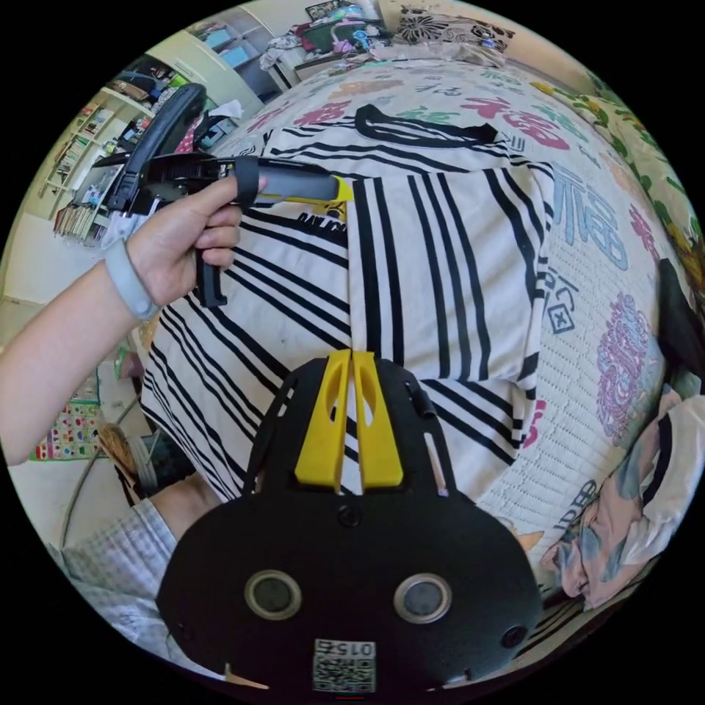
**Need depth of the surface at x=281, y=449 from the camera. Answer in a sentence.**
It's roughly 6.7 centimetres from the lens.

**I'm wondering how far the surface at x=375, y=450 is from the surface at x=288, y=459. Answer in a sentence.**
It's about 3.0 centimetres.

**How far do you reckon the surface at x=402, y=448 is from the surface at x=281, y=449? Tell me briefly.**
roughly 4.3 centimetres

